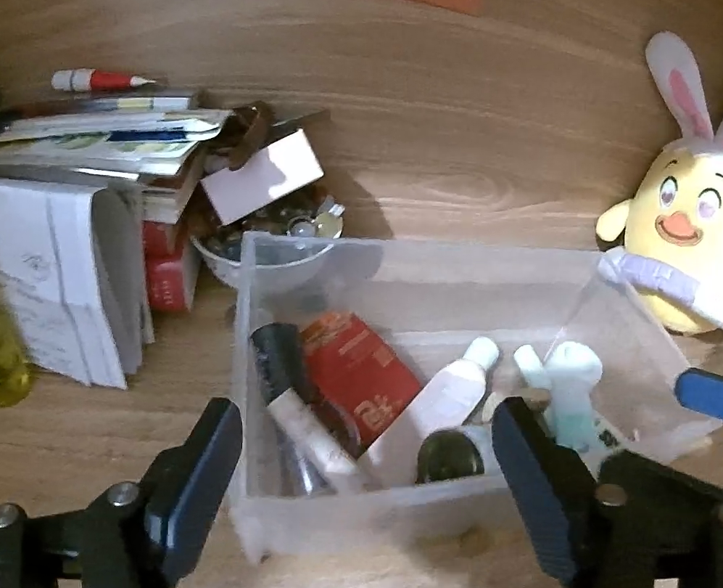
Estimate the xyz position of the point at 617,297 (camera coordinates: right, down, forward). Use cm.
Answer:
(18.4, 0.3, 28.3)

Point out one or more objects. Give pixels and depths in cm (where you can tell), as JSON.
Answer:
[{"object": "clear plastic bin", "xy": [441, 519]}, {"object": "white tube", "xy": [452, 395], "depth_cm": 25.7}, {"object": "red packet", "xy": [358, 377], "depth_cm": 24.9}, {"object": "pale green tube", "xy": [576, 395], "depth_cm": 24.6}, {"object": "small dark jar", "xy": [449, 457], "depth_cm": 19.2}, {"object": "dark tube", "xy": [278, 363], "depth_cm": 21.8}]

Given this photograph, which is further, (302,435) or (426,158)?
(426,158)

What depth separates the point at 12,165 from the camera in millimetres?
172

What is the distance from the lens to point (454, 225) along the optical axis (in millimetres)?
404

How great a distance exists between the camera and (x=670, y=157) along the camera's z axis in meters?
0.33

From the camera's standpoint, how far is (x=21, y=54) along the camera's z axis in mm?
230

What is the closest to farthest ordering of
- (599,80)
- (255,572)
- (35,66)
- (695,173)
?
(255,572)
(35,66)
(695,173)
(599,80)

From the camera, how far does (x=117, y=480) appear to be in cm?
19.9

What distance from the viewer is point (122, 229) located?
211mm

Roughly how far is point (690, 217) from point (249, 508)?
0.38 m

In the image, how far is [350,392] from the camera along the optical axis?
24.3 cm

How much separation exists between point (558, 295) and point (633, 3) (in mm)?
272

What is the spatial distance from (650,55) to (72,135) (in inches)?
17.90

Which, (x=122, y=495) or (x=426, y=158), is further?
(x=426, y=158)

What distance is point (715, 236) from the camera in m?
0.28

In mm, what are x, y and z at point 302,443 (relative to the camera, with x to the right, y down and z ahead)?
(-27, 67, 192)

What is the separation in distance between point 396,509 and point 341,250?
0.509 ft
